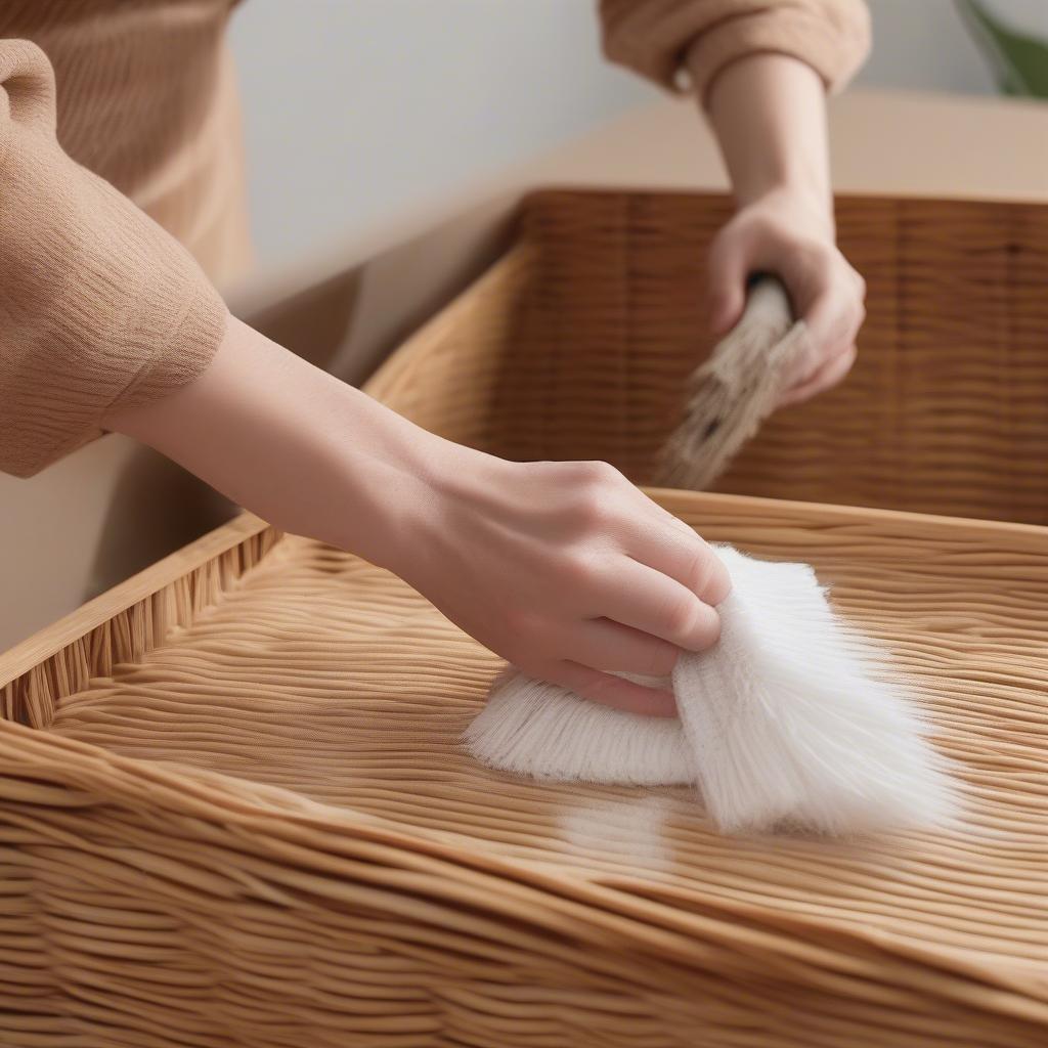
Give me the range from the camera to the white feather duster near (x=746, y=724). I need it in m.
0.683 meters
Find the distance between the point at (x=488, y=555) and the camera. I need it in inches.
28.5 inches
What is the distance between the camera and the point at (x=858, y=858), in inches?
26.0 inches
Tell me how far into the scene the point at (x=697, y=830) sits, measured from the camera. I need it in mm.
674 millimeters
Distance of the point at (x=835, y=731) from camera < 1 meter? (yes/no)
Yes
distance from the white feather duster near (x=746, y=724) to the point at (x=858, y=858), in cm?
5.6 centimeters
